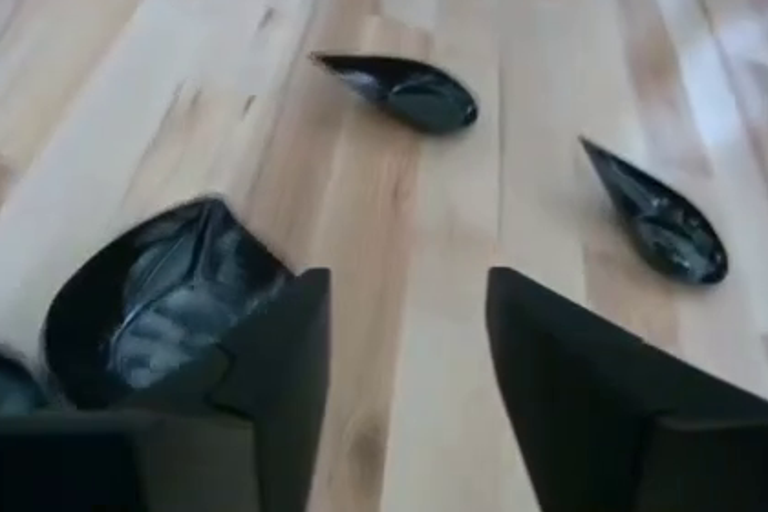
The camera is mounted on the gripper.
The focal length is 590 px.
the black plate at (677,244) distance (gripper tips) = 0.246 m
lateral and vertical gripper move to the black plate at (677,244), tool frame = right: 0.153 m, down: 0.071 m
